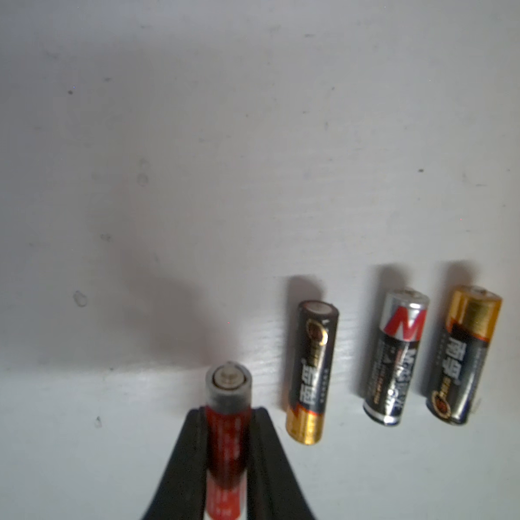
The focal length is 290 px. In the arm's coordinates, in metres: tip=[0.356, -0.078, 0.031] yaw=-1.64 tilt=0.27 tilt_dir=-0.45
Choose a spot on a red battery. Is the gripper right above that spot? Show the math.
Red battery: at (228, 389)
Spot straight below the gripper: (229, 420)
Gap right in the picture ≈ -0.001 m
Gap up in the picture ≈ 0.019 m
Picture right, in the arm's axes = (cos(yaw), sin(yaw)) = (cos(-1.64), sin(-1.64)) = (-0.069, -0.998)
Picture up, in the arm's axes = (-sin(yaw), cos(yaw)) = (0.998, -0.069)
Move = gap right * picture right + gap up * picture up = -0.001 * (-0.069, -0.998) + 0.019 * (0.998, -0.069) = (0.019, 0.000) m
Target = tip + move = (0.356, -0.078) + (0.019, 0.000) = (0.375, -0.078) m
Length of the move = sqrt(0.019^2 + 0.000^2) = 0.019 m
Lined up (within 0.02 m)? 0.019 < 0.02, so yes
